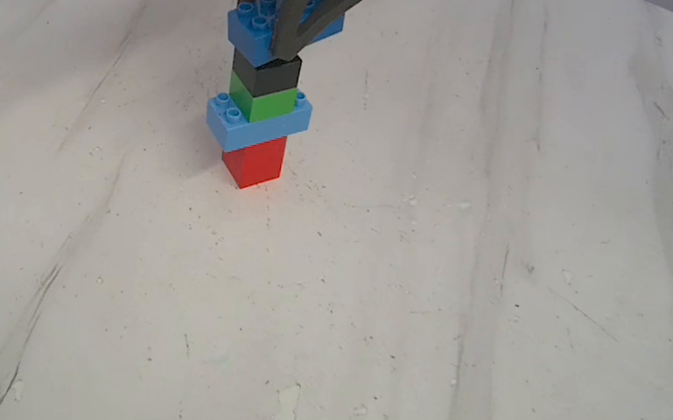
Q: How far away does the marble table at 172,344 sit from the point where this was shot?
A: 33.2 cm.
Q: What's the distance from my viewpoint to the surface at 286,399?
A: 33.0 cm.
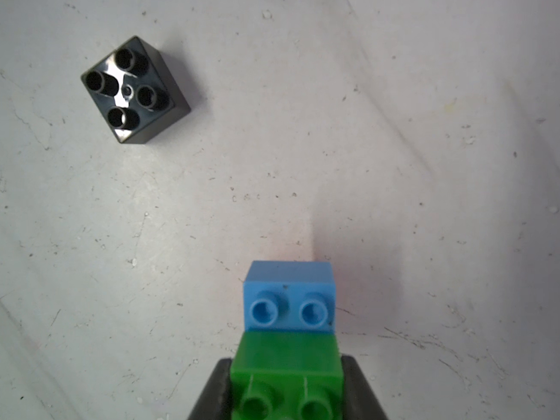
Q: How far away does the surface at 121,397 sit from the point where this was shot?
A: 18.0 cm.
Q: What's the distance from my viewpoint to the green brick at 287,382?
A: 7.4 cm.
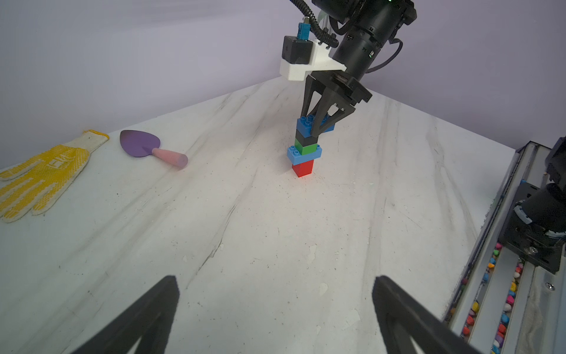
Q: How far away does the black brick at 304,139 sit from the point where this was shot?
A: 36.1 cm.
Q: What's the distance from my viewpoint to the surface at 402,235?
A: 34.5 cm.
